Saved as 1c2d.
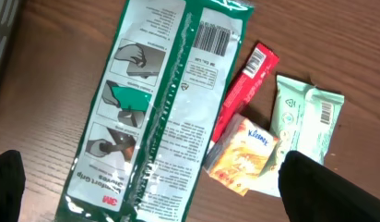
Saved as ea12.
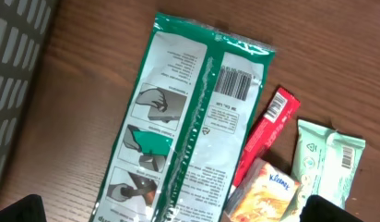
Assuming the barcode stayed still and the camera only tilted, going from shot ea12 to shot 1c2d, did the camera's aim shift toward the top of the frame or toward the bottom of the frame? toward the bottom of the frame
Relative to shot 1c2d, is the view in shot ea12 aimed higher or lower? higher
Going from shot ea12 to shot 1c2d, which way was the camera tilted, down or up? down
